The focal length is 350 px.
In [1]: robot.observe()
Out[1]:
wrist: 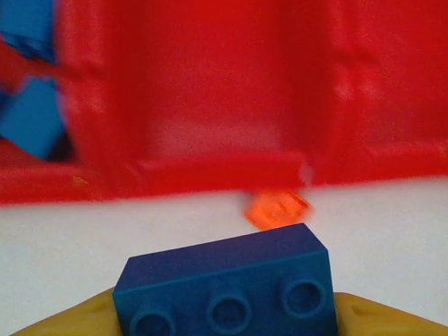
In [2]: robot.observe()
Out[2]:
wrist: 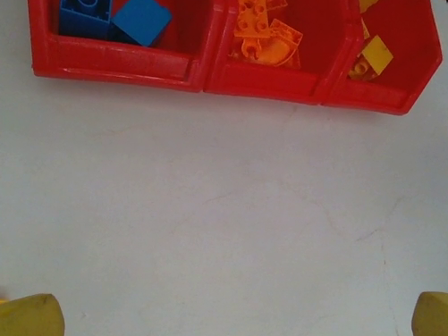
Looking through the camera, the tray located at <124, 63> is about 24.8 cm away.
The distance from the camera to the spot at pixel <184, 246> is 27.9 cm.
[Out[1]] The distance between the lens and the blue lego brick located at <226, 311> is 7.5 cm.
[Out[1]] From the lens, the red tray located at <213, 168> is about 19.1 cm away.
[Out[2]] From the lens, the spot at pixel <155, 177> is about 28.0 cm away.
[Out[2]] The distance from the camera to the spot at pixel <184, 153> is 29.5 cm.
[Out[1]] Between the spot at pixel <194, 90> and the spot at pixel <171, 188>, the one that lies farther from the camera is the spot at pixel <194, 90>.
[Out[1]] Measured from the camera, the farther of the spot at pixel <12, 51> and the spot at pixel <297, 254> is the spot at pixel <12, 51>.
